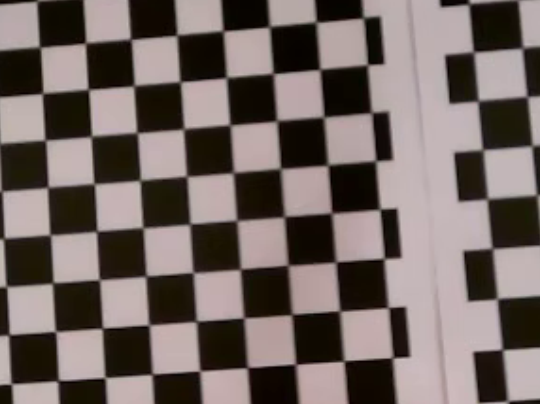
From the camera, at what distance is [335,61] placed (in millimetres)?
91

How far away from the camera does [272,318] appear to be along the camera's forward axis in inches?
3.71

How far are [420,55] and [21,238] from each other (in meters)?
0.06

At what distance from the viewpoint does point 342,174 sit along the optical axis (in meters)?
0.09

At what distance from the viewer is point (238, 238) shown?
94 millimetres

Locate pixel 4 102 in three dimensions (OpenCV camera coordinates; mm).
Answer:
(-38, -14, 97)

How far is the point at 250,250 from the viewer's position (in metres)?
0.09

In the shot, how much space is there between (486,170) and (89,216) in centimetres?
5.7

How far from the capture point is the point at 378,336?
0.304 ft

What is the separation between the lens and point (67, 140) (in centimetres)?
9.6

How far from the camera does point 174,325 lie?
0.315 feet

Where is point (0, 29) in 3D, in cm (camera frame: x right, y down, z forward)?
(-3.9, -2.5, 9.6)

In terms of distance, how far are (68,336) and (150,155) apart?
28 mm

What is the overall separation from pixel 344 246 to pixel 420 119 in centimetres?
2.1

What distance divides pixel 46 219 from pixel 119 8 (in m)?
0.03

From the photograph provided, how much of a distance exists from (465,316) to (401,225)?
0.60 inches

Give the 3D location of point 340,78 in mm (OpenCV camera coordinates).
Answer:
(10, -18, 91)

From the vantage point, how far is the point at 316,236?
9.3 cm
